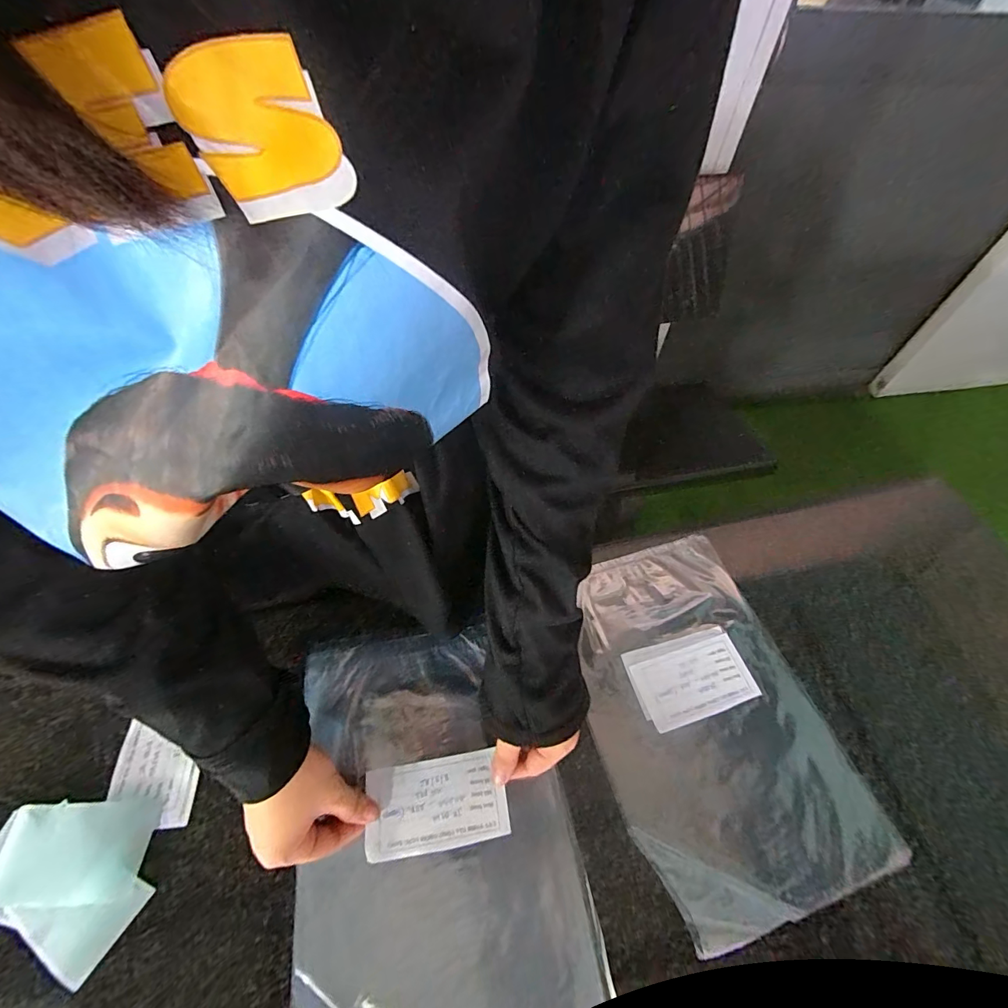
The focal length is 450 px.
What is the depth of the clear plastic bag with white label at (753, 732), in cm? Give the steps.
Edge pixels: (608, 559), (811, 915)
Actual size ≈ 36.1 cm
Apparent size = √((811 - 608)² + (915 - 559)²) = 410 px
Depth = focal length × actual size / apparent size = 450 × 36.1 / 410 = 39.6 cm
